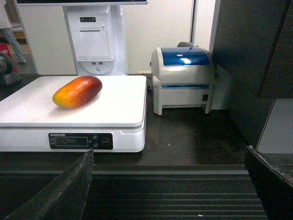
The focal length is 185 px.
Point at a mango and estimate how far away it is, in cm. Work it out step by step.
Pixel: (78, 91)
Endpoints: (58, 105), (99, 79)
Span in the image = √((99 − 58)² + (105 − 79)²) = 49 px
Real span ≈ 11.1 cm
Depth = focal length × real span ÷ span in the image = 185 × 11.1 ÷ 49 = 41.9 cm
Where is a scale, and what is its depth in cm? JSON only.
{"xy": [119, 128], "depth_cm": 37.2}
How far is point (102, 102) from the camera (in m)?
0.440
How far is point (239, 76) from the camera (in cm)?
34.2
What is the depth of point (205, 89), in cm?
51.6
